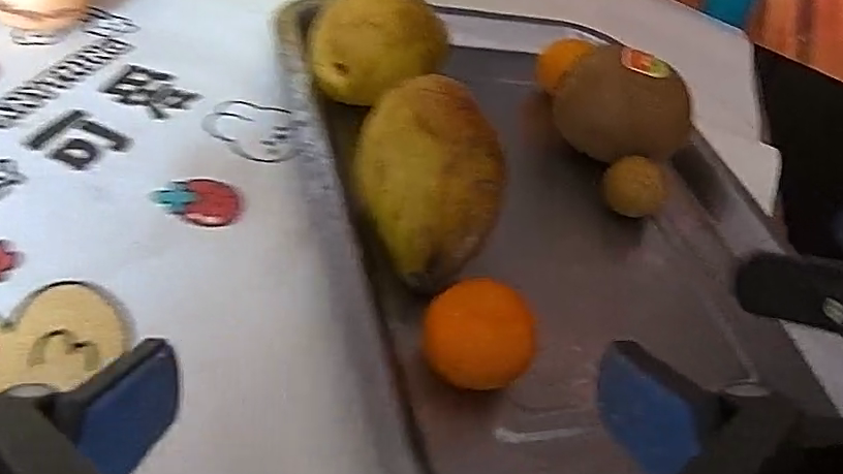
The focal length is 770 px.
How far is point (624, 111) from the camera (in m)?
0.318
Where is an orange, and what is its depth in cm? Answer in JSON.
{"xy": [480, 326], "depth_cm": 21.2}
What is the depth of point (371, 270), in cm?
24.6
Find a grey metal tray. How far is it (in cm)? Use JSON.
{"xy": [514, 471], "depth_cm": 20.0}
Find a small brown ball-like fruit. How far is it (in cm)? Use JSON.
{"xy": [635, 187], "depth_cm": 30.4}
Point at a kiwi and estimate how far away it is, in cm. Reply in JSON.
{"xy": [618, 103], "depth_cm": 31.9}
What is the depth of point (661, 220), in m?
0.318
